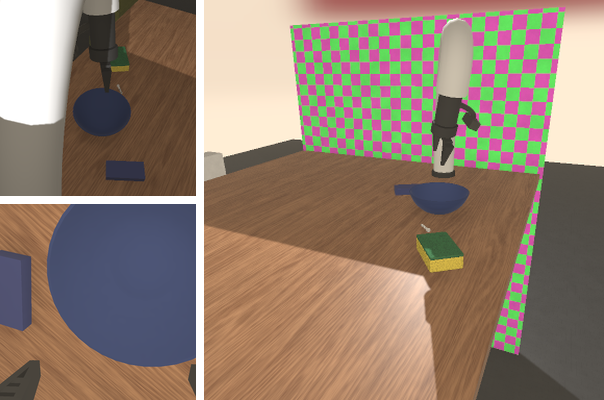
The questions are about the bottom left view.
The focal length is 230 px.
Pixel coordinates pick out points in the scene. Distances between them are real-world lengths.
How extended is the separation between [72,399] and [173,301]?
23.3cm

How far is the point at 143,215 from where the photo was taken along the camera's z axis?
21.6cm

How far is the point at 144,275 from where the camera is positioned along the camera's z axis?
0.246 meters

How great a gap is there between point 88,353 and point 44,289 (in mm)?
106

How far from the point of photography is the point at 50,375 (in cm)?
36.0

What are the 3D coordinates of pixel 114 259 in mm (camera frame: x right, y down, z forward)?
(18, -46, 249)

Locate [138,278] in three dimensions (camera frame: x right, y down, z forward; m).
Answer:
(0.044, -0.025, 0.249)

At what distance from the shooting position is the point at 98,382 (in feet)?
1.093

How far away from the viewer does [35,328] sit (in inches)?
13.02

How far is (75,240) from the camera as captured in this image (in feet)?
0.735

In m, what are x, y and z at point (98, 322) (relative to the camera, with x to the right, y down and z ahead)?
(0.001, 0.022, 0.254)

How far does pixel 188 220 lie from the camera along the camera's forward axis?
0.199m

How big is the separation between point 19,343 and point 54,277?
0.175m

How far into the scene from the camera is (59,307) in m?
0.232

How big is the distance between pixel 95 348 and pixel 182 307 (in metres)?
0.099

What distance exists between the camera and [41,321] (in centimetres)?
32.2
